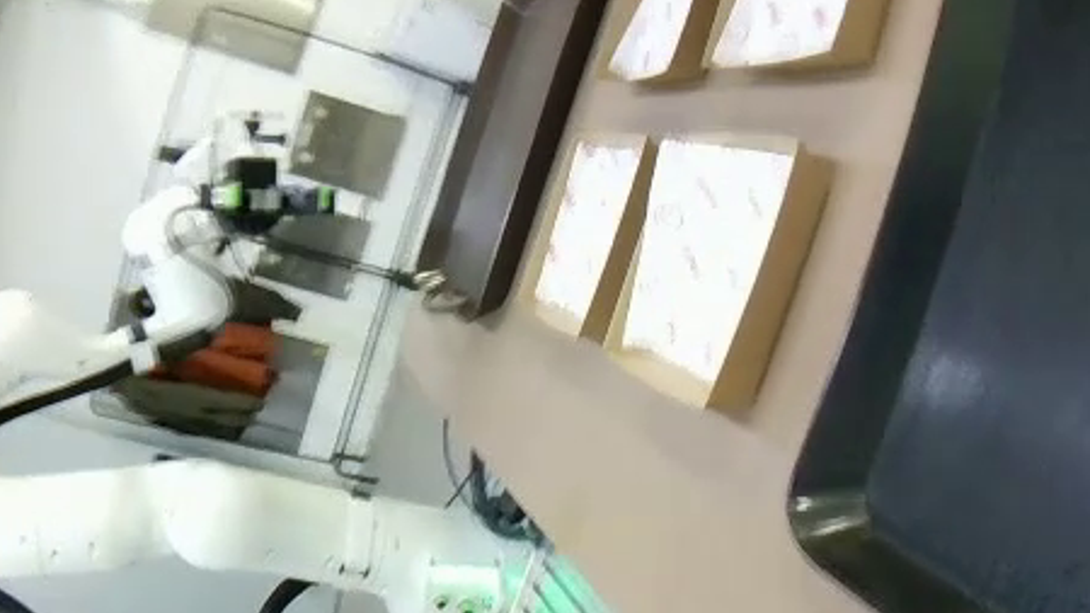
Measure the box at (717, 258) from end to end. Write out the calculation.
Physical size ≈ 15.1 cm
Endpoints: (679, 398), (751, 139)
Apparent size = √((751 - 679)² + (398 - 139)²) = 269 px
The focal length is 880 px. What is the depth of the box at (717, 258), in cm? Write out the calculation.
Depth = focal length × physical size / apparent size = 880 × 15.1 / 269 = 49.4 cm
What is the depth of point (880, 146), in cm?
38.9
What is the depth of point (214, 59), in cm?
376.6
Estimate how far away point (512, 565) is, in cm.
98.3
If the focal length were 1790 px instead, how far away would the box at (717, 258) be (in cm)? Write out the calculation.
Depth = focal length × physical size / apparent size = 1790 × 15.1 / 269 = 100.5 cm
